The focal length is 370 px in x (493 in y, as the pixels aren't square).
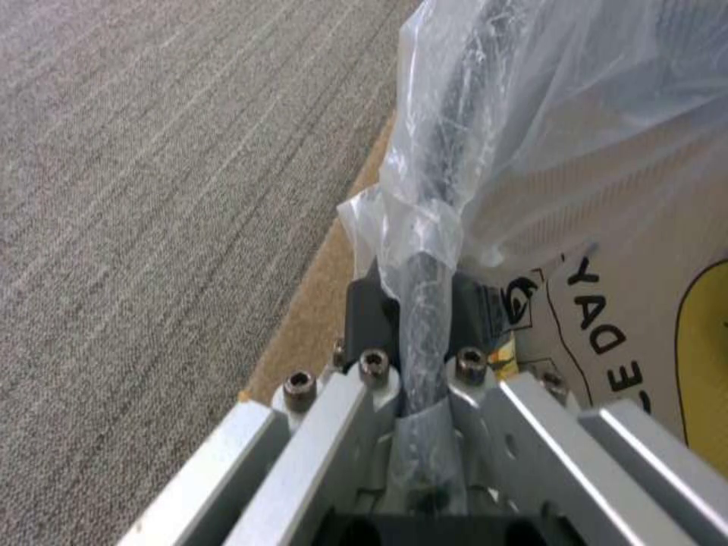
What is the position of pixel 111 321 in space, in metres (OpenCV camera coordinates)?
(-0.273, 0.037, 0.399)

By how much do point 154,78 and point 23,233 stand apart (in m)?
0.261

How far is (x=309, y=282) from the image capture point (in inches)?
17.31

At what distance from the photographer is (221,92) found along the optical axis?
0.587m

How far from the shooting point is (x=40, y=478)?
1.075 ft

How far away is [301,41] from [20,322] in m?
0.523

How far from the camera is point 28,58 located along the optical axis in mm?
586

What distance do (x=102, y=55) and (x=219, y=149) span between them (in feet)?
0.905

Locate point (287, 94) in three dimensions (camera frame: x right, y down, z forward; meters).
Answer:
(-0.122, -0.221, 0.600)

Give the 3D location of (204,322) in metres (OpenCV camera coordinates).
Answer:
(-0.175, 0.039, 0.408)

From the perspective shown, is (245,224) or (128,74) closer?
(245,224)

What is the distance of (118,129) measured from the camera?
1.743 feet

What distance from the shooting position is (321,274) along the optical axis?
0.446 metres

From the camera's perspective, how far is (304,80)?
62.1cm

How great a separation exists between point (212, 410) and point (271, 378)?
61 millimetres

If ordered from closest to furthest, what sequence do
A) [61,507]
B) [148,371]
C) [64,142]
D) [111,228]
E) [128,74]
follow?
[61,507], [148,371], [111,228], [64,142], [128,74]

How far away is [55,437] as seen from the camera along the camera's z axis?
1.126 ft

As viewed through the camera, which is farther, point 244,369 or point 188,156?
point 188,156

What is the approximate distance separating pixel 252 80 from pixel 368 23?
262mm

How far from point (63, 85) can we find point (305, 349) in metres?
0.514

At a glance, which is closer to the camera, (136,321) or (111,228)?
(136,321)

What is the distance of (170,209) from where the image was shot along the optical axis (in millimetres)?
473

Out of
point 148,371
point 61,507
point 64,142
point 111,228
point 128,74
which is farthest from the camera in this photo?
point 128,74
